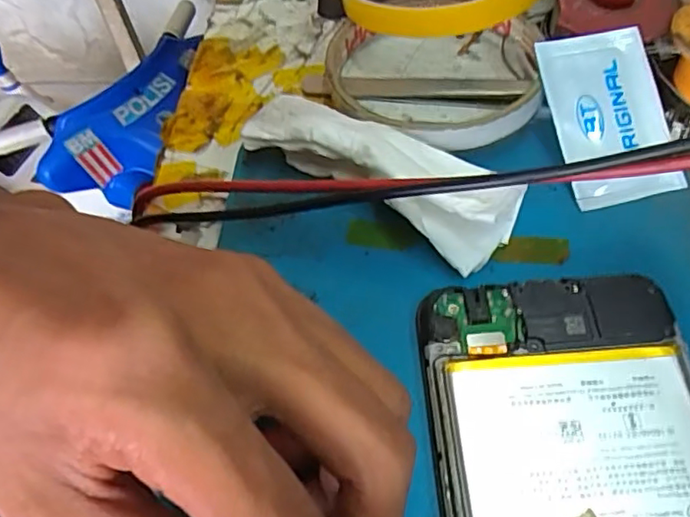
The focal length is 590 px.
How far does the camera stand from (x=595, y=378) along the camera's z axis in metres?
0.150

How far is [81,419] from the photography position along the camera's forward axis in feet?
0.308

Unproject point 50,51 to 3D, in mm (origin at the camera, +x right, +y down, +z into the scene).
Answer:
(-821, -579, 1711)

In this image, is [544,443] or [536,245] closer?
[544,443]

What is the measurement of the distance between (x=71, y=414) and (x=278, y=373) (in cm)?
3.5

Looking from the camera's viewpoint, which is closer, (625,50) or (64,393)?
(64,393)

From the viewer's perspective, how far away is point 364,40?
9.55 inches

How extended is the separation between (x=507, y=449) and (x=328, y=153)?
102mm

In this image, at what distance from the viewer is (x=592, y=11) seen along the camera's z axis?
214 millimetres

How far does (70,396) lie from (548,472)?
10.5cm

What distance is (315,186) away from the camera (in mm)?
171

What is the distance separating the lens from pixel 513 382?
0.151 metres

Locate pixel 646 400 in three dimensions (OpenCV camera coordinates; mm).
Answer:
(77, 36, 146)

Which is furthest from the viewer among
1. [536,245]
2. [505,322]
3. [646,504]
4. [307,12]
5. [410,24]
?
[307,12]

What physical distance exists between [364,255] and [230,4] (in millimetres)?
149

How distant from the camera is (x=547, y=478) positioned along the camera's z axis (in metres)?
0.137

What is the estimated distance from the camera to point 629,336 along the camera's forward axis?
6.14 inches

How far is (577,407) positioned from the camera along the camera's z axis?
14.7 centimetres

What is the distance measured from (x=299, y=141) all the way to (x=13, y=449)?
11.3cm

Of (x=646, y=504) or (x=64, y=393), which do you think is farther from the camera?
(x=646, y=504)

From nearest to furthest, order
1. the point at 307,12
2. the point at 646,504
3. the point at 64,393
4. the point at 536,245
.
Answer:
the point at 64,393 → the point at 646,504 → the point at 536,245 → the point at 307,12

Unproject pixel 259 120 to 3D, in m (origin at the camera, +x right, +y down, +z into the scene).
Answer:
(-0.028, -0.045, 0.195)
